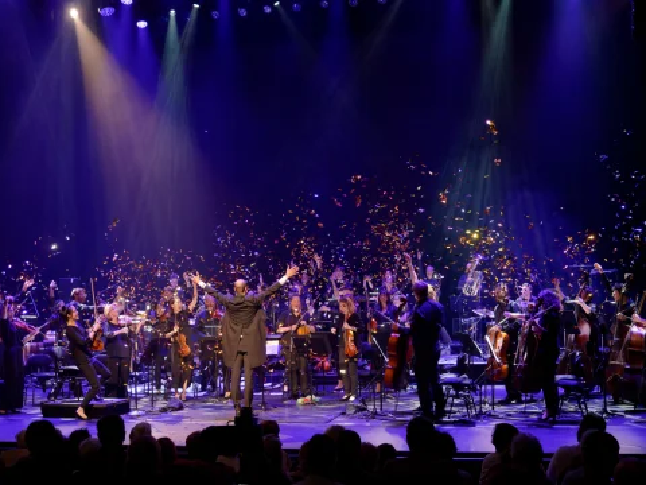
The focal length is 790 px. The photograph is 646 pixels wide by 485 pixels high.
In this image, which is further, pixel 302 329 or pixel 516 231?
pixel 516 231

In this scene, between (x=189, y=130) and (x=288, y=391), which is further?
(x=189, y=130)

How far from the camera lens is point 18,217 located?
19504 millimetres

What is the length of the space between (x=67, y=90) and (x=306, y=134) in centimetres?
625

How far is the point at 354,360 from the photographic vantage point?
1331 centimetres

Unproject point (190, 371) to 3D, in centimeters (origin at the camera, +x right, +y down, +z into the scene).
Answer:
(-238, 231, 1416)

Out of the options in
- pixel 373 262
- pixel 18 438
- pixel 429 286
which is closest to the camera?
pixel 18 438

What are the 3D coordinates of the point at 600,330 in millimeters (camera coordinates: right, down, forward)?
(4450, 1414, 12988)

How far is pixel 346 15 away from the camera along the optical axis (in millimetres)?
19576

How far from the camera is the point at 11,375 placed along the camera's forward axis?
41.0 feet

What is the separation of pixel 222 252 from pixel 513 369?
9.16 m

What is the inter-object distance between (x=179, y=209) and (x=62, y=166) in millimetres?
3237

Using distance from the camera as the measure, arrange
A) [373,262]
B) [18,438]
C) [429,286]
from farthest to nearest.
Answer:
[373,262]
[429,286]
[18,438]

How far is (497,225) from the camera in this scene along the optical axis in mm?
18859

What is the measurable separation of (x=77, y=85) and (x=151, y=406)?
1038cm

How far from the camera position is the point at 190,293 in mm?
17367

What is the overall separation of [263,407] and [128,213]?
32.7 feet

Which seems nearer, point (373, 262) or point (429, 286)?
point (429, 286)

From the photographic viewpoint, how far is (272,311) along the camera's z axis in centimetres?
1565

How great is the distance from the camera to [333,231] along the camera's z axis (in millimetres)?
19605

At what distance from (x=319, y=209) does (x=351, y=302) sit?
6.83m

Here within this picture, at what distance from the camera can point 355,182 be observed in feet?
63.9

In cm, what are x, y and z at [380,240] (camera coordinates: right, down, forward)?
(132, -5, 1851)
